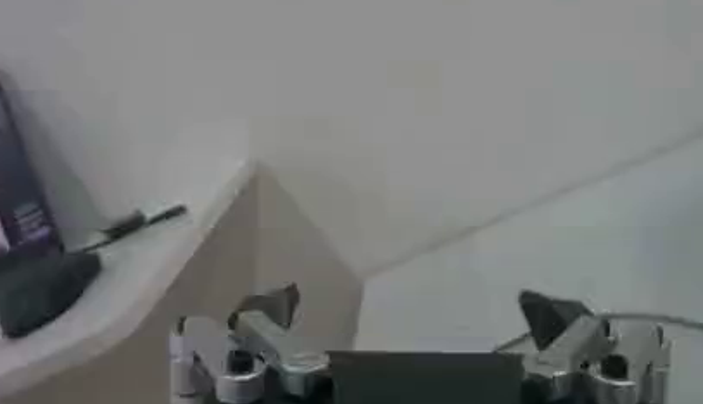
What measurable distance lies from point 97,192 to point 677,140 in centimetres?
71.2

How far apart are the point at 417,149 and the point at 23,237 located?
473 millimetres

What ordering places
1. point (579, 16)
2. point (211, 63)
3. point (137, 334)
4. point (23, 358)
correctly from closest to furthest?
point (23, 358) < point (579, 16) < point (211, 63) < point (137, 334)

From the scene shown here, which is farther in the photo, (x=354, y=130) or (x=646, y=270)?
(x=354, y=130)

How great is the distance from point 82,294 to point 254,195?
0.26 meters

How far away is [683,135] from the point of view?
0.64 meters

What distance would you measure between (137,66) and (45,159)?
0.17 meters

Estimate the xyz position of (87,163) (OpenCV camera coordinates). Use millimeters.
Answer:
(-327, -50, 724)

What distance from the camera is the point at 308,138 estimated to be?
68.7cm

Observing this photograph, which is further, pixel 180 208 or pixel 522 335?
pixel 180 208

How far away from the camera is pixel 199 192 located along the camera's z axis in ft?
2.13

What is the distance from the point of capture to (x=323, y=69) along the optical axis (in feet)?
2.13

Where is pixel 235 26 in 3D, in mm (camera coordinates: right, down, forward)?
(-130, -199, 640)

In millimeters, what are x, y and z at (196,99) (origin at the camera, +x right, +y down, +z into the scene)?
(-183, -123, 679)

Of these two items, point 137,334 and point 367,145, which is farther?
point 137,334

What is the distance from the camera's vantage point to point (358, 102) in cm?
66.3

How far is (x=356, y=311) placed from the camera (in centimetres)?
77.4

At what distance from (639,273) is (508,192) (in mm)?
218

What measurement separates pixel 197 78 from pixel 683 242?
1.769 ft

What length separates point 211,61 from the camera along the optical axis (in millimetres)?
659

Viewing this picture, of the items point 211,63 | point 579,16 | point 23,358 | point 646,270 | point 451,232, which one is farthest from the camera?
point 451,232

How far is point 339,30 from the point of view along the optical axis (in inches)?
24.84

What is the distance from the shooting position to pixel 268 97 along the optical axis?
67.0 cm
